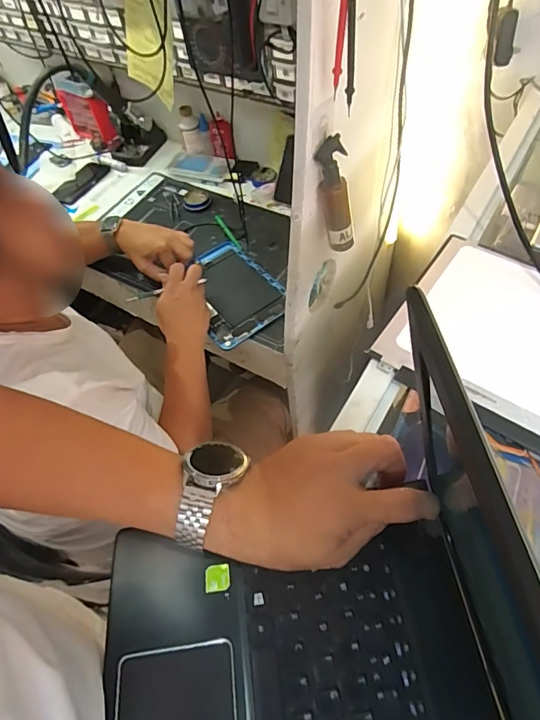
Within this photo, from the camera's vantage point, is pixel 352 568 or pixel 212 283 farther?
pixel 212 283

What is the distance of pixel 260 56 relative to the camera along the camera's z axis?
58.1cm

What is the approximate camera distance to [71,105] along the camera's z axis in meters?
1.21

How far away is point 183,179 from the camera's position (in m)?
1.11

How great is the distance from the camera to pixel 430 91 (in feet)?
2.63

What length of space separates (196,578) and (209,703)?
0.08 m

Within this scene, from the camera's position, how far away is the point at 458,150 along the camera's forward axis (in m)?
0.90

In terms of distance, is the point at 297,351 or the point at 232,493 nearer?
the point at 232,493

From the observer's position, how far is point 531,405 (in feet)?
1.34

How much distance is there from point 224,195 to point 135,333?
39.6 centimetres

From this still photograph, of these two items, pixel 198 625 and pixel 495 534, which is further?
pixel 495 534

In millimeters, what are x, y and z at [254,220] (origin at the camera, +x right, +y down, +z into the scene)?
(-34, -318, 1022)

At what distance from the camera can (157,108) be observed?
1113 mm

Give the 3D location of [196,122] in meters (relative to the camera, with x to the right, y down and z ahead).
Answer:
(-0.178, -0.583, 1.107)

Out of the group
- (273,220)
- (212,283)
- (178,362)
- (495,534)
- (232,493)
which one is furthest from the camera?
(273,220)

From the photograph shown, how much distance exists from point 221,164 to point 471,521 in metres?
1.00

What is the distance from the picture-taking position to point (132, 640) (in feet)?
1.06

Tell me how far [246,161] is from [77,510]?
0.99 m

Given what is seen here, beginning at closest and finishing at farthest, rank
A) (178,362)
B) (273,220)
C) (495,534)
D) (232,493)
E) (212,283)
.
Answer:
(232,493) < (495,534) < (178,362) < (212,283) < (273,220)

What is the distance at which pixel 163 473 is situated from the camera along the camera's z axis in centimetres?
32.5

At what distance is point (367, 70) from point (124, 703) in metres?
0.82

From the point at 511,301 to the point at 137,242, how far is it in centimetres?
66.0

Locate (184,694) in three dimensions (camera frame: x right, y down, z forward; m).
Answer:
(-0.058, 0.229, 0.310)
